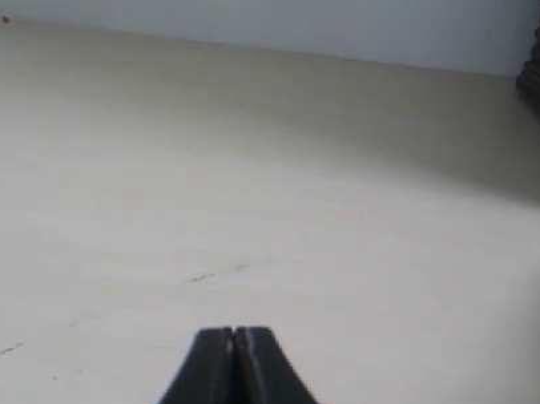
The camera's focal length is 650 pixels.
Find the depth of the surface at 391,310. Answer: 15.3 in
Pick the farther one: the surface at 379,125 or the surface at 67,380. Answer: the surface at 379,125
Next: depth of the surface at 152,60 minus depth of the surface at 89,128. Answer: 4.7 in
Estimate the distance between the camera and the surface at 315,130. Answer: 22.0 in
